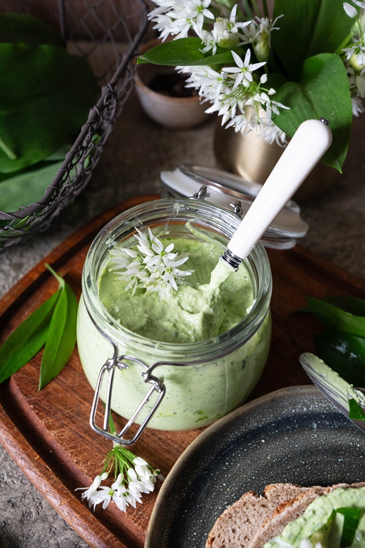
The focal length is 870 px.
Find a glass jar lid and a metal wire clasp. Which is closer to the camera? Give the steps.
Glass jar lid: pixel (235, 199), depth ≈ 53.9 cm
Metal wire clasp: pixel (147, 380), depth ≈ 43.9 cm
Comparison: 43.9 < 53.9
Closer: metal wire clasp
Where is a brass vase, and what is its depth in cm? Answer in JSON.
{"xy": [263, 161], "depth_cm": 60.7}
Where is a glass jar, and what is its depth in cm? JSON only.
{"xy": [170, 364], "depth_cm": 44.3}
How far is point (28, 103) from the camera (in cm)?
58.8
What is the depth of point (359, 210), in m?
0.666
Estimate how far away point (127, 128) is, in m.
0.698
